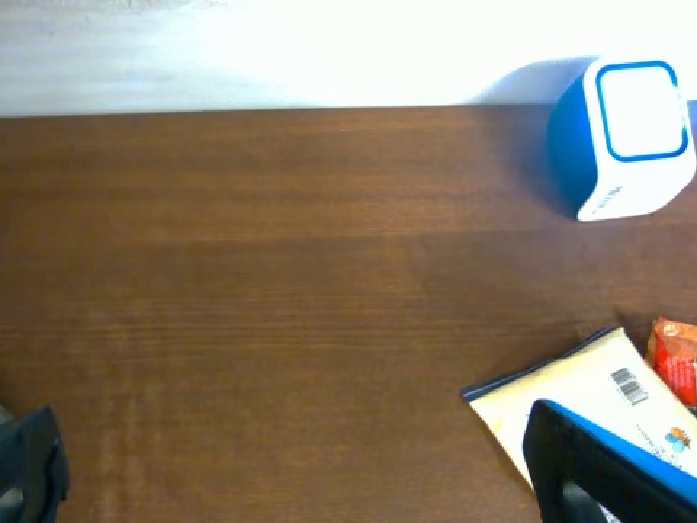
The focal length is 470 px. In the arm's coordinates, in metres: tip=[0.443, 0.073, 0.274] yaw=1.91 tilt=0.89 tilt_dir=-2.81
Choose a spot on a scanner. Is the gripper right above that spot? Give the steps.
Scanner: pixel (620, 121)
Going straight down, the gripper lands at: (290, 468)
Offset right in the image ≈ 0.274 m
Offset up in the image ≈ 0.268 m
Image right, in the arm's axes = (cos(yaw), sin(yaw)) = (cos(1.91), sin(1.91)) = (-0.333, 0.943)
Image up, in the arm's axes = (-sin(yaw), cos(yaw)) = (-0.943, -0.333)
Move = offset right · image right + offset up · image up = 0.274 · (-0.333, 0.943) + 0.268 · (-0.943, -0.333) = (-0.344, 0.169) m
Target = tip + move = (0.443, 0.073) + (-0.344, 0.169) = (0.099, 0.242) m
Length of the move = √((-0.344)² + 0.169²) = 0.383 m
Lined up (within 0.02 m)? 0.383 ≥ 0.02, so no
